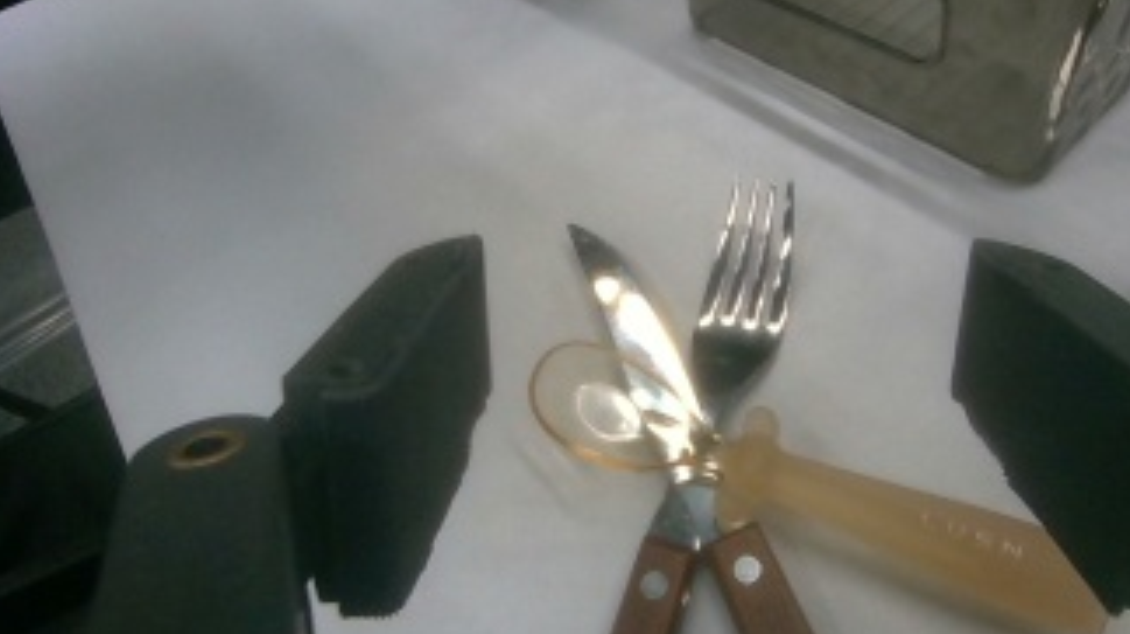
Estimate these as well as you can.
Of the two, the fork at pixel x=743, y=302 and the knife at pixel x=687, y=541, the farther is the fork.
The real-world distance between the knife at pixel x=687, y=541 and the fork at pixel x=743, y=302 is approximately 7.1 centimeters.
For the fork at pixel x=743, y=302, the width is 2.3 centimeters.
